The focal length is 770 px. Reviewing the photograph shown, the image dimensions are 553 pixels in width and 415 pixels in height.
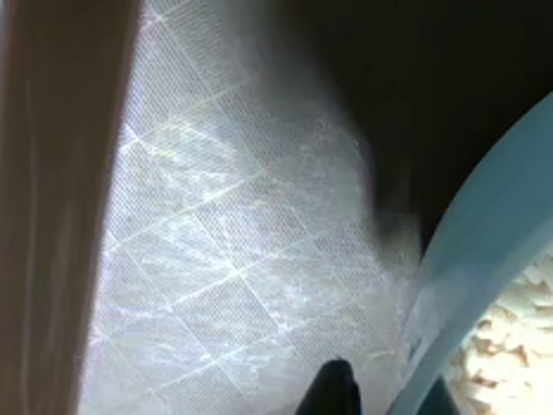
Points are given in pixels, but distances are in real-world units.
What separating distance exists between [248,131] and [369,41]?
21mm

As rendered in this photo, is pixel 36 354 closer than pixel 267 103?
No

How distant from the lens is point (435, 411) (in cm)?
7.8

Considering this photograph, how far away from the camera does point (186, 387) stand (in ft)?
0.429

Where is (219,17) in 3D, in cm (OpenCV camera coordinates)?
(-0.7, -2.5, 10.0)

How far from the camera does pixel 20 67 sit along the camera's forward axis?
106 mm

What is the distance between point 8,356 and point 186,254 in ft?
0.119

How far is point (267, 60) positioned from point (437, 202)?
0.103ft

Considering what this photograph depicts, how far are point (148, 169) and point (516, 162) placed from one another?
5.2 centimetres

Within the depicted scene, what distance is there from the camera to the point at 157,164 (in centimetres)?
11.1

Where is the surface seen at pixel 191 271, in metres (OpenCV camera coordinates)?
(-0.012, 0.009, 0.120)

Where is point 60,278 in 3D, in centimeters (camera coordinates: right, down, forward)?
(-3.2, 1.1, 12.3)

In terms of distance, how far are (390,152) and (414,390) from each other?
0.039 metres

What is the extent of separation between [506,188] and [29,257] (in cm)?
7.3

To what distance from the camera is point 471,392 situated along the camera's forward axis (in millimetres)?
110

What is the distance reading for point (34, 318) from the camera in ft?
0.417

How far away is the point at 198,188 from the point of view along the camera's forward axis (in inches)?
4.43

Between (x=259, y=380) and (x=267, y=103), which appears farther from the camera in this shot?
(x=259, y=380)

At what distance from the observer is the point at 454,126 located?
0.102 metres

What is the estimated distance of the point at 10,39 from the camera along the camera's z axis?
0.343 ft
